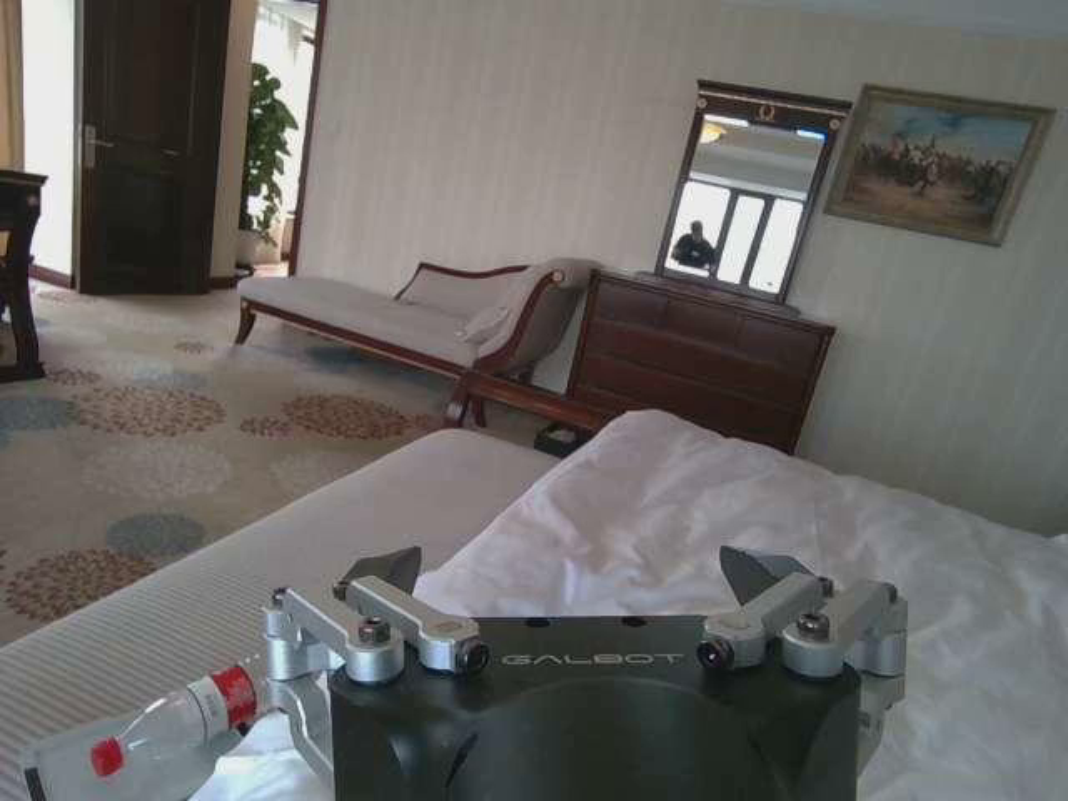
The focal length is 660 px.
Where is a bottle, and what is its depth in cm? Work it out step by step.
Location: (221, 701)
Edges: (168, 695), (192, 748)
Size in pixels = √((192 - 168)² + (748 - 695)²) = 58 px
Physical size ≈ 5.9 cm
Depth = focal length · physical size / size in pixels = 660 · 5.9 / 58 = 67.1 cm
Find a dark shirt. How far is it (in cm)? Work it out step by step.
Location: (695, 254)
Edges: (674, 245), (715, 259)
Size in pixels = √((715 - 674)² + (259 - 245)²) = 43 px
Physical size ≈ 22.4 cm
Depth = focal length · physical size / size in pixels = 660 · 22.4 / 43 = 343.8 cm
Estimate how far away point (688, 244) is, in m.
3.434
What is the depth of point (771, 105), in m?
3.141
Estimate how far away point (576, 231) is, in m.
3.635
